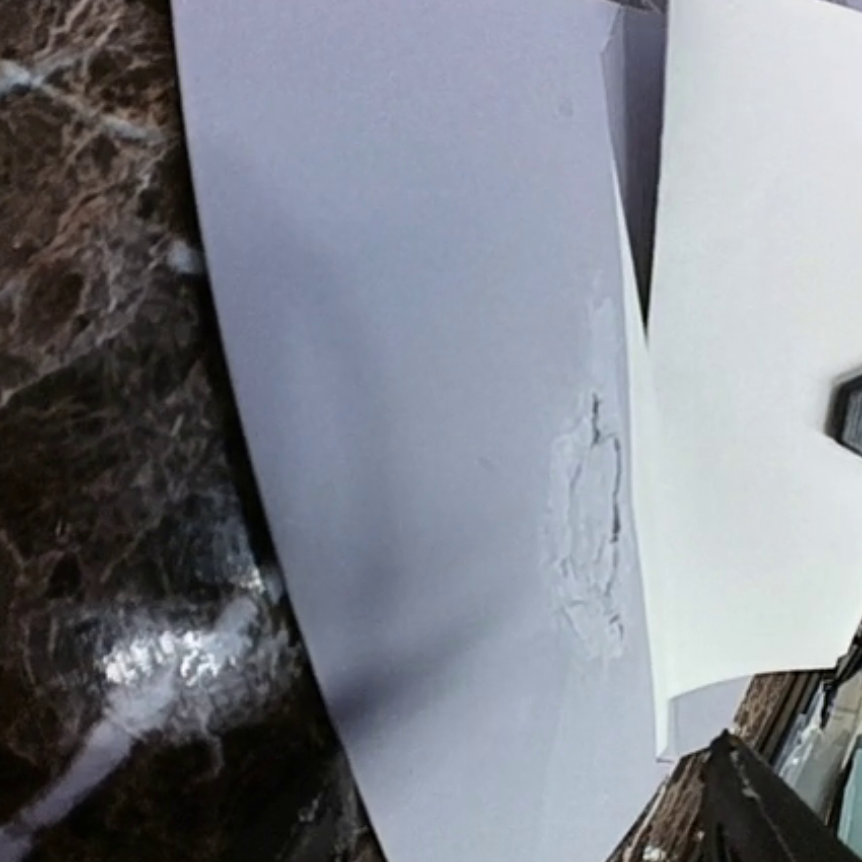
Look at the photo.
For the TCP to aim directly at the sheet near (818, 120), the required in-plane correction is 2.6 in to the right and 3.5 in up.
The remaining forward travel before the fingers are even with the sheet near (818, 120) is 3.5 in.
